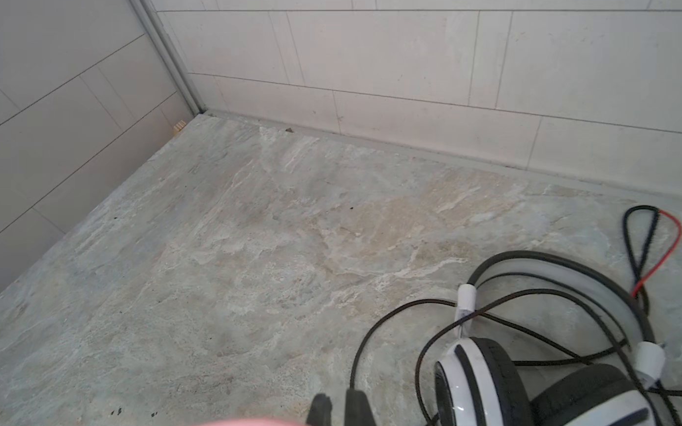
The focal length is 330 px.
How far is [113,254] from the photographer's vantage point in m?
0.548

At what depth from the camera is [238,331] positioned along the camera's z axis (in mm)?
417

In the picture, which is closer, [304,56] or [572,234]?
[572,234]

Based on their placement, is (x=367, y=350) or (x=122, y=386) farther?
(x=122, y=386)

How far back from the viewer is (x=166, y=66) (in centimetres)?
75.7

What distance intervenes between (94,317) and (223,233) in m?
0.207

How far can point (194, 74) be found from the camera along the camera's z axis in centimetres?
77.1

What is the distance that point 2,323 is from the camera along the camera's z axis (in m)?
0.501

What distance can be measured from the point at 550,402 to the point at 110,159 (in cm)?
82.3

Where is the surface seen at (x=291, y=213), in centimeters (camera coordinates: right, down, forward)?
(-8.0, 0.2, 52.9)

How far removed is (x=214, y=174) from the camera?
0.632 m

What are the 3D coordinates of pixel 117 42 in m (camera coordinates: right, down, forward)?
(-0.445, -0.318, 0.668)

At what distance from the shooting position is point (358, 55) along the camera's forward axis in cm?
53.0

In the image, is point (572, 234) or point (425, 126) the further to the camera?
point (425, 126)

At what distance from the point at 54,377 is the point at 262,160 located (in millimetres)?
420

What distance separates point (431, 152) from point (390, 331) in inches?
11.87

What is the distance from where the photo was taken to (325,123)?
668 millimetres

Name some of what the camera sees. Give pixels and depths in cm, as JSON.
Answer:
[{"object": "white-and-black headphones", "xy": [548, 416], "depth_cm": 22.9}]
